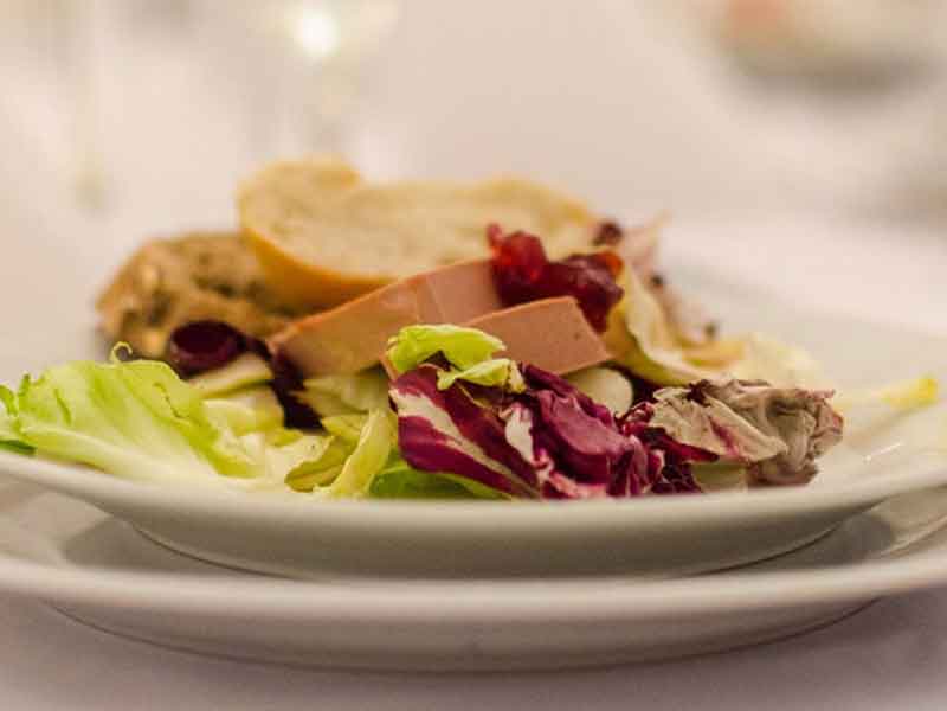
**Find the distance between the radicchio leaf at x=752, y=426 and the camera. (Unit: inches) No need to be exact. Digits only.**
17

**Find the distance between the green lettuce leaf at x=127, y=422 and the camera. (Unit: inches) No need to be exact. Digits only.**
17

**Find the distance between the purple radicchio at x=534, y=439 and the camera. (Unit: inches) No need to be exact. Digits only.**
16

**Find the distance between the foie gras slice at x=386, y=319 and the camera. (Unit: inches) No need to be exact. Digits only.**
19

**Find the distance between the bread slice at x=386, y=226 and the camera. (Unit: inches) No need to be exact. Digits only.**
24

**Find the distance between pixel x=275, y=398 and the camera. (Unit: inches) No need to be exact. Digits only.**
21

